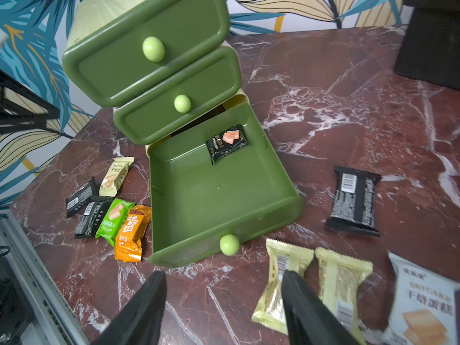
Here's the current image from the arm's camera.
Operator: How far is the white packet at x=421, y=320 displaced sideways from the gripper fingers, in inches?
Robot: Right 7.0 inches.
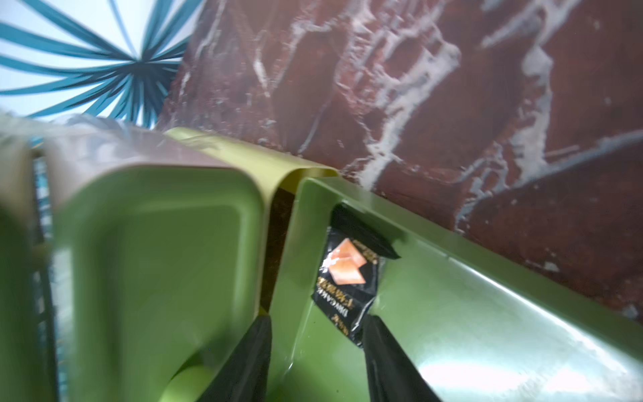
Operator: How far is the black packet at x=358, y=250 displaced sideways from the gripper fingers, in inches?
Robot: Right 1.0 inches.
